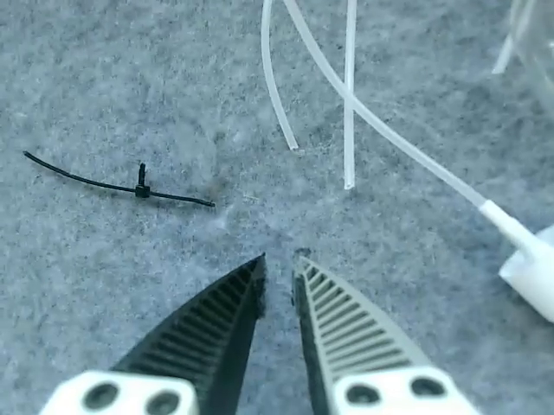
1. Guess how far pixel (199, 79) is from the lens. Give it in cm. Return JSON.
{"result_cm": 16.1}
2. Estimate how far from the lens pixel (462, 30) is. Give it in cm. Return JSON.
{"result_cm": 12.6}
3. Is the separation between pixel (502, 380) and the camera under 5cm? Return JSON.
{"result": false}
4. Work out whether pixel (183, 126) or pixel (395, 244) is the more distant one. Return JSON.
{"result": "pixel (183, 126)"}
5. Which of pixel (525, 211) and pixel (207, 188) is at the front, depth-wise? Return JSON.
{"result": "pixel (525, 211)"}
